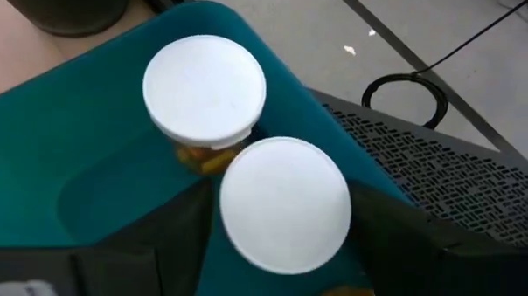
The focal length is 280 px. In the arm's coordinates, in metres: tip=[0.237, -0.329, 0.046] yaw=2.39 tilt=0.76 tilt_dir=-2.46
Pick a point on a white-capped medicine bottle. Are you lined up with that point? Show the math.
White-capped medicine bottle: at (285, 202)
Spot straight below the gripper: (277, 188)
Gap right in the picture: about -0.002 m
Gap up in the picture: about -0.010 m
Picture right, in the arm's axes = (cos(yaw), sin(yaw)) = (cos(2.39), sin(2.39)) = (-0.731, 0.683)
Picture up, in the arm's axes = (-sin(yaw), cos(yaw)) = (-0.683, -0.731)
Move = gap right * picture right + gap up * picture up = -0.002 * (-0.731, 0.683) + (-0.010) * (-0.683, -0.731) = (0.008, 0.006) m
New position = tip + move = (0.237, -0.329) + (0.008, 0.006) = (0.245, -0.323) m
Distance to move = sqrt(0.008^2 + 0.006^2) = 0.010 m
Lined up (within 0.02 m)? 0.010 < 0.02, so yes
